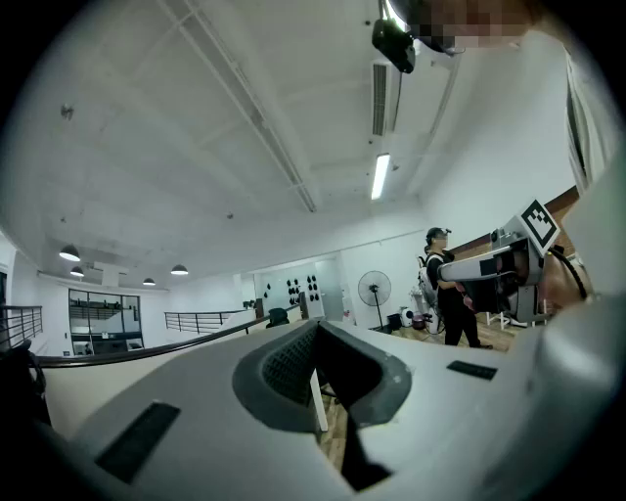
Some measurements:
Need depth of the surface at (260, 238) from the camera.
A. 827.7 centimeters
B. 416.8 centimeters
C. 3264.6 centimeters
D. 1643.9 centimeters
B.
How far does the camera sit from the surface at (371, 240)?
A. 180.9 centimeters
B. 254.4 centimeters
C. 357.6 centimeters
C.
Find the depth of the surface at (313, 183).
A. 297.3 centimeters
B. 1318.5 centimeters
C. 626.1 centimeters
A.
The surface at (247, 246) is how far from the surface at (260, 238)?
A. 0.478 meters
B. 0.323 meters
A.
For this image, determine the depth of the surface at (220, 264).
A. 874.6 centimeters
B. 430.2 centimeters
B.
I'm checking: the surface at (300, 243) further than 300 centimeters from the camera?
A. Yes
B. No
A.
